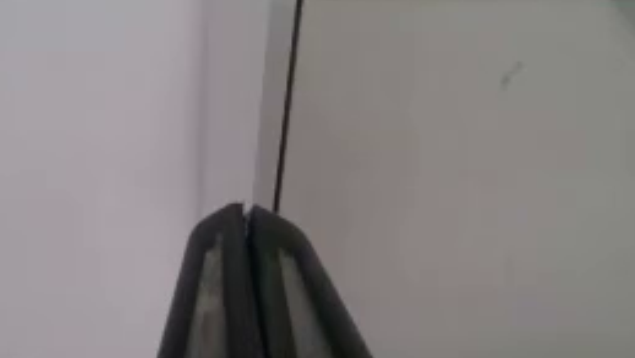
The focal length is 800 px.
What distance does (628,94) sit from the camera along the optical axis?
305 mm

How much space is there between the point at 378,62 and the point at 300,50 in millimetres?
27

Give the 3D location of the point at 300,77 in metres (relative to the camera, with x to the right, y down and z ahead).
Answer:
(-0.007, -0.033, 0.270)

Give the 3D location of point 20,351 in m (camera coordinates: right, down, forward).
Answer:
(-0.255, 0.147, 0.650)

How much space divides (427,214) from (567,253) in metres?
0.07

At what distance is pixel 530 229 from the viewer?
0.33m

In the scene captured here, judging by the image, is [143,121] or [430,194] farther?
[143,121]

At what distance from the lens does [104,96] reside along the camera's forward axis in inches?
21.06

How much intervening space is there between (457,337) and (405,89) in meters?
0.13

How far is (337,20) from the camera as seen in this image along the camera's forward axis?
0.26 metres

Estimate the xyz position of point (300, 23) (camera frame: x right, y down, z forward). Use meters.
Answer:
(-0.007, -0.048, 0.259)

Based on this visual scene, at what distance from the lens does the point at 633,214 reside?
34.1 centimetres

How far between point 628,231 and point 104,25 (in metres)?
0.33

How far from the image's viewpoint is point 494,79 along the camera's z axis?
0.29m

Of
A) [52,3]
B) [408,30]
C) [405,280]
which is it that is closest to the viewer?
[408,30]

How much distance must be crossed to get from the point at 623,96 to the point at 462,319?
11.2 cm

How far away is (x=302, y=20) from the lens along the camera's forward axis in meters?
0.26

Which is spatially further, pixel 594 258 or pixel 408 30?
pixel 594 258

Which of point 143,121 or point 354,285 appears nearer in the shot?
point 354,285

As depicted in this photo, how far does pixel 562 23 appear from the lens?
0.925 feet

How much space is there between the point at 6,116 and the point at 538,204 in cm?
36.3

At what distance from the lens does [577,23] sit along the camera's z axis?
283mm

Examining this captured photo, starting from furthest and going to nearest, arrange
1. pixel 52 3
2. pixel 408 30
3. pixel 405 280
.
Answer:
1. pixel 52 3
2. pixel 405 280
3. pixel 408 30
